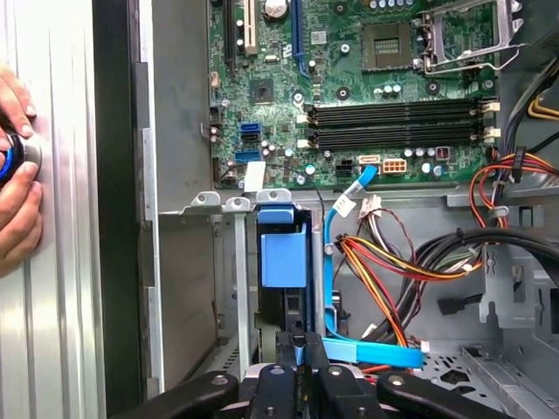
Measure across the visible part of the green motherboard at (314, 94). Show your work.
Actual span ~ 24.6 cm
Opposite edges: (210, 94), (495, 94)
Span in pixels = 495 - 210 = 285 px
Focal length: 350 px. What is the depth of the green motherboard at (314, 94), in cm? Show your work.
Depth = focal length * actual span / span in pixels = 350 * 24.6 / 285 = 30.2 cm
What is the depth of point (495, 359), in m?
0.29
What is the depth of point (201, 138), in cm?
29.9
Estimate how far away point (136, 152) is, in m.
0.16
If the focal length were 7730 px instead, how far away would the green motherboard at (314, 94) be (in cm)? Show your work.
Depth = focal length * actual span / span in pixels = 7730 * 24.6 / 285 = 667.2 cm
